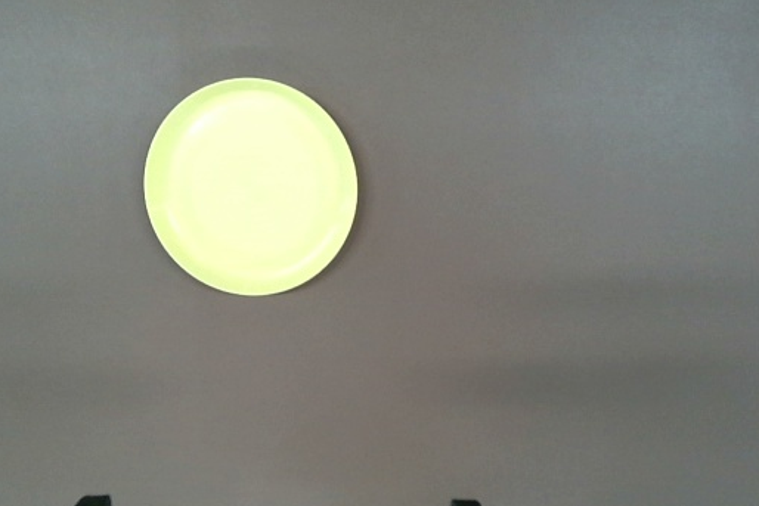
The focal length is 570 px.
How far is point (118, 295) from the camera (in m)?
0.534
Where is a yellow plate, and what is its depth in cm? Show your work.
Pixel: (253, 185)
Opposite edges: (251, 78), (251, 295)
Size in pixels = 295 − 78 = 217 px
True size ≈ 18.5 cm
Distance from the camera = focal length × true size ÷ size in pixels = 570 × 18.5 ÷ 217 = 48.6 cm
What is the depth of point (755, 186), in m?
0.485
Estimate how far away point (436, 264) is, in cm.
51.4
